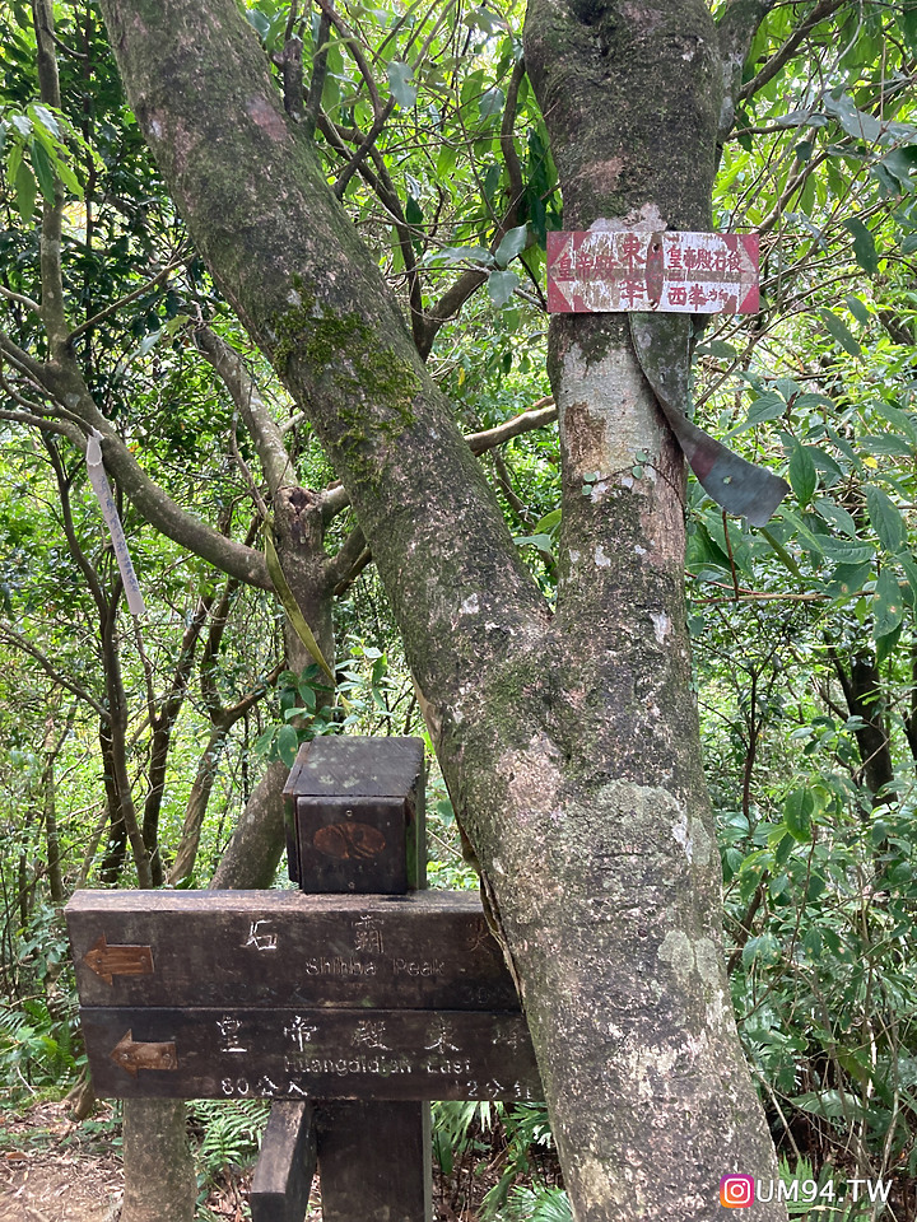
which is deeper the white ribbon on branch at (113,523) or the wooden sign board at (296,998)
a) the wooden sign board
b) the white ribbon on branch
b
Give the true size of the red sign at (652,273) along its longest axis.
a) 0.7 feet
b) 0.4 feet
a
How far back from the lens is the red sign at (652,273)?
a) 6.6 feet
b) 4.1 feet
b
